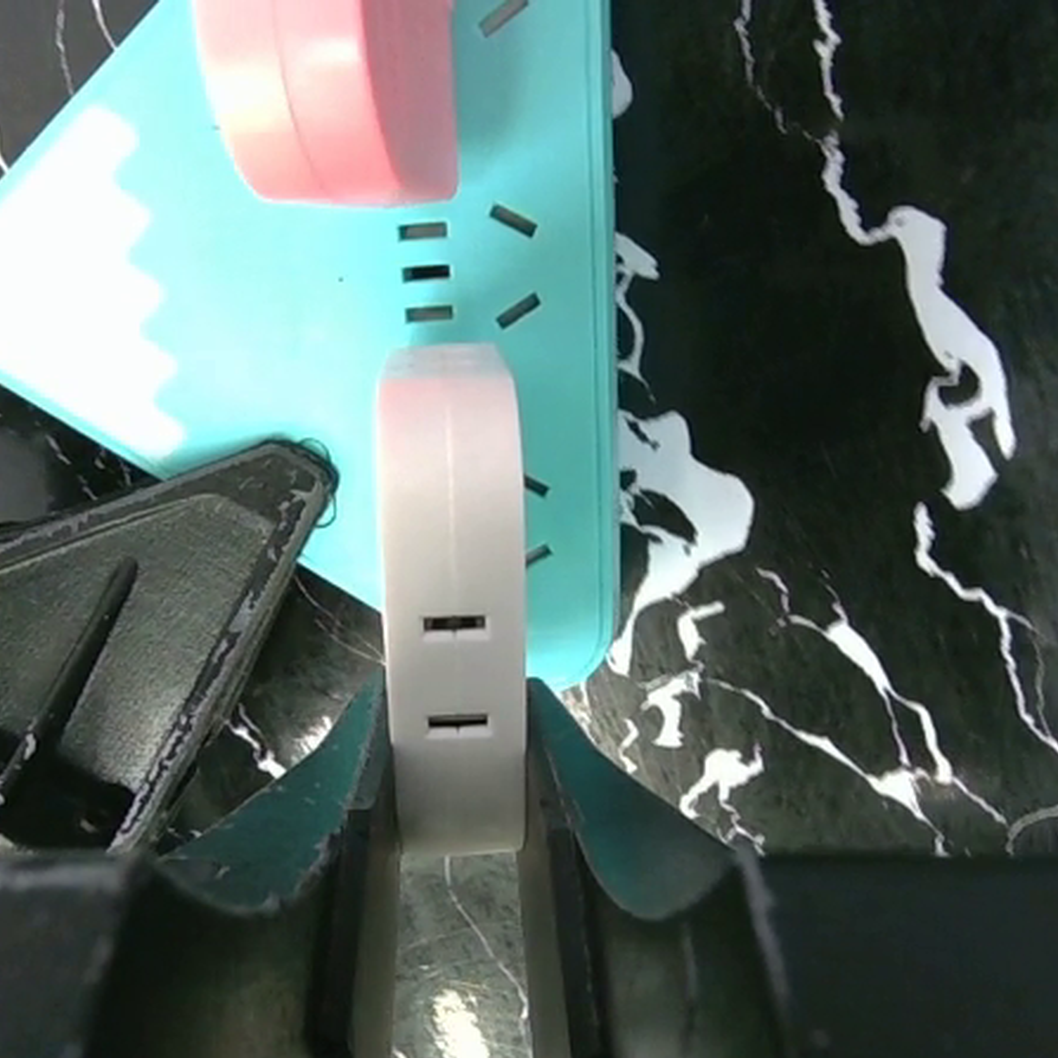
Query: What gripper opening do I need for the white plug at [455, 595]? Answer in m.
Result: Approximately 0.017 meters
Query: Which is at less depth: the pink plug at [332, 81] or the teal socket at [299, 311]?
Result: The pink plug
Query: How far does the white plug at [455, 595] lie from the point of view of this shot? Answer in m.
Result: Approximately 0.111 meters
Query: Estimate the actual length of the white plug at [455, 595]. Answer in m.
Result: Approximately 0.068 meters
